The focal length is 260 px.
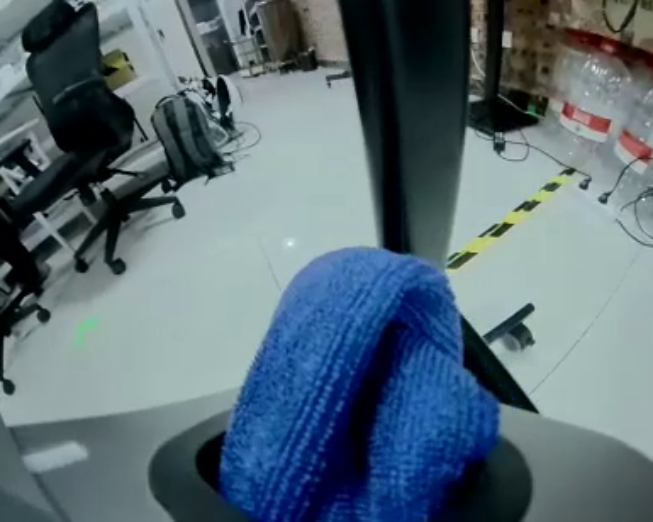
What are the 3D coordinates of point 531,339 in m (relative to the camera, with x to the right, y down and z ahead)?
(0.387, 0.150, 0.394)

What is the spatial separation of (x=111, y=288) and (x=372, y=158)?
1.233 meters

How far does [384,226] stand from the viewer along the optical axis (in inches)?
4.28

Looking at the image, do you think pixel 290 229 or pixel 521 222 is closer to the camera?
pixel 521 222

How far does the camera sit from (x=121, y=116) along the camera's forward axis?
86.9 cm

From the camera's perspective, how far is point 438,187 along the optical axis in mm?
102

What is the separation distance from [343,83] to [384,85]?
8.300 ft

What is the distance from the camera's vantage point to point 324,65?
2943 mm

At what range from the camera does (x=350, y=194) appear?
88.6 cm

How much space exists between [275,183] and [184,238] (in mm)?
439

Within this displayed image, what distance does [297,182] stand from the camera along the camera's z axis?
1.030 metres

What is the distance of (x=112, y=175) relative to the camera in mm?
999

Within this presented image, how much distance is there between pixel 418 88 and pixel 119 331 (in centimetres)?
103.7

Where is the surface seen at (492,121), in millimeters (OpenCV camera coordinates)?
(757, -650, 969)

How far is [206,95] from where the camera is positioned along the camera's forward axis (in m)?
1.613

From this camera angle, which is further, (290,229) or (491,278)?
(290,229)

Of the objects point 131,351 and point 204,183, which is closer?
point 131,351

